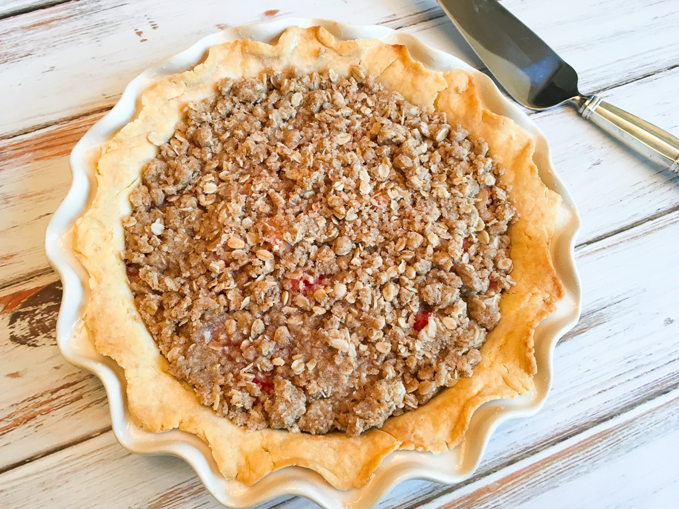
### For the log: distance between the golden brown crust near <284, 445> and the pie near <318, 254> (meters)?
0.097 m.

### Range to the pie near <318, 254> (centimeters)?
35.2 cm.

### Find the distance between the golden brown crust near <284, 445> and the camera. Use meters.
0.325 m.

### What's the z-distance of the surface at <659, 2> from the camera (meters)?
0.473 m.

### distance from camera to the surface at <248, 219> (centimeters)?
35.6 cm.

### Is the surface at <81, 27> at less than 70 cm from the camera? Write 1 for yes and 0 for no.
1

